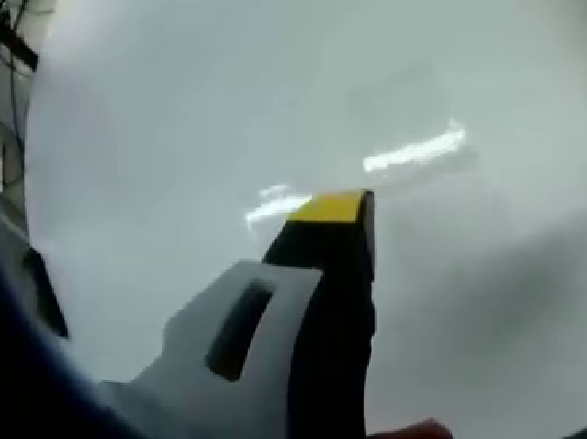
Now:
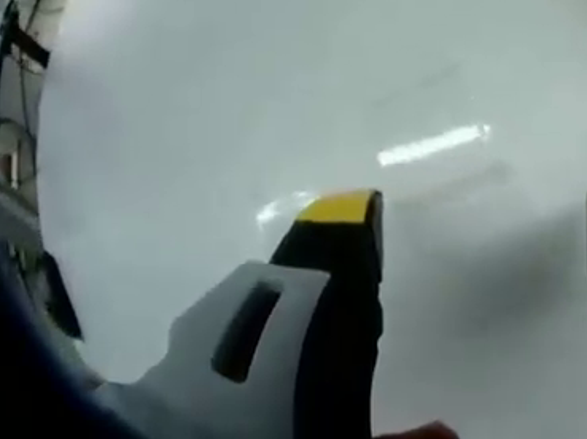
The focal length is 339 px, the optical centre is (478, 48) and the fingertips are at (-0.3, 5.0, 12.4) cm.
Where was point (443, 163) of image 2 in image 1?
[424, 164]
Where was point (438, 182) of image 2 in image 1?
[419, 182]
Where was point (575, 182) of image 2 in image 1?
[552, 183]
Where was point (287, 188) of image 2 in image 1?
[274, 190]
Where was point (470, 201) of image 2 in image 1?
[452, 201]
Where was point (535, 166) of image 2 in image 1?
[511, 167]
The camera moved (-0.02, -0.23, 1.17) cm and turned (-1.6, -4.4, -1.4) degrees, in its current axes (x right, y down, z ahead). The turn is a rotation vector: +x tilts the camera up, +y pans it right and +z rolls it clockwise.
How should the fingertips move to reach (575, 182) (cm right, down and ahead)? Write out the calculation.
In image 1: (552, 183)
Lens distortion: too large to triangulate
Depth by eye: about 14.4 cm
Right of the camera: about 4.5 cm
Down from the camera: about 6.2 cm
From the fingertips = (right, down, depth) - fingertips = (4.5, 6.2, 14.4) - (-0.3, 5.0, 12.4) = (4.8, 1.2, 2.0) cm
Between the fingers? no
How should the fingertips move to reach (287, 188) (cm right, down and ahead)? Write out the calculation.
In image 1: (274, 190)
Lens distortion: too large to triangulate
Depth by eye: about 13.7 cm
Right of the camera: about -9.4 cm
Down from the camera: about 6.9 cm
From the fingertips = (right, down, depth) - fingertips = (-9.4, 6.9, 13.7) - (-0.3, 5.0, 12.4) = (-9.1, 1.9, 1.3) cm
Between the fingers? no
